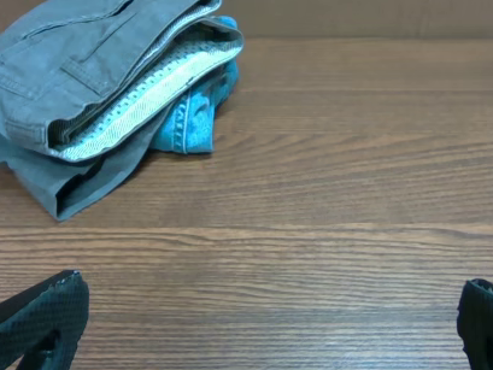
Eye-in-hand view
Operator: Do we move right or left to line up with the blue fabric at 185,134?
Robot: Confirmed: left.
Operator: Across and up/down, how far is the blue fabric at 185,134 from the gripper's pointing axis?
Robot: It's 8.3 cm to the left and 6.8 cm down in the gripper's frame.
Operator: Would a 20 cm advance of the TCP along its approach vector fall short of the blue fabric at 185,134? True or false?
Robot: True
